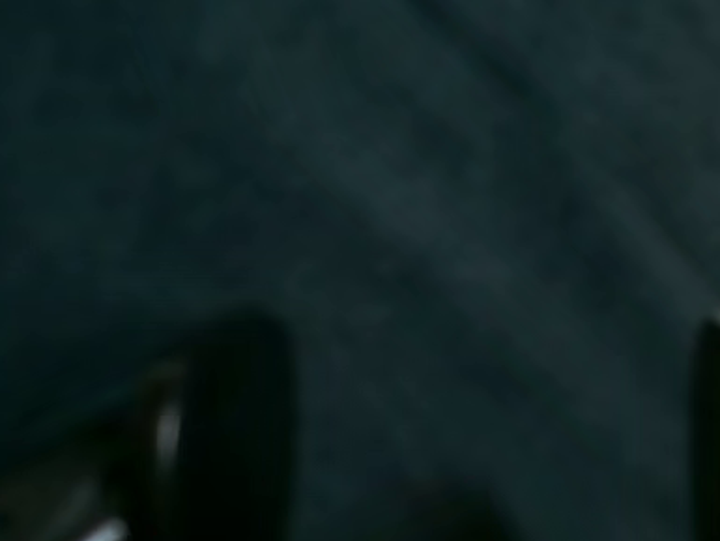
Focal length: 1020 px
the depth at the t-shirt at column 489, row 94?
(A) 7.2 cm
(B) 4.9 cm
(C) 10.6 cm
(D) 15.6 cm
(D) 15.6 cm
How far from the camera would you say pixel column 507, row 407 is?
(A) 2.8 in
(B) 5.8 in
(B) 5.8 in
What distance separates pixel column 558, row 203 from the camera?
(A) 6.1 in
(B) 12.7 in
(A) 6.1 in
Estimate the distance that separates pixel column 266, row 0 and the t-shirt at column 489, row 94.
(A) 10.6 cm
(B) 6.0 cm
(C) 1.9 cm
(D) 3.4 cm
(D) 3.4 cm
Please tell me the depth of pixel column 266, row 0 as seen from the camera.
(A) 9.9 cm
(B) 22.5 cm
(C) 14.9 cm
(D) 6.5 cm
(C) 14.9 cm
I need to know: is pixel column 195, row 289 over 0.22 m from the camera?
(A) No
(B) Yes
(A) No
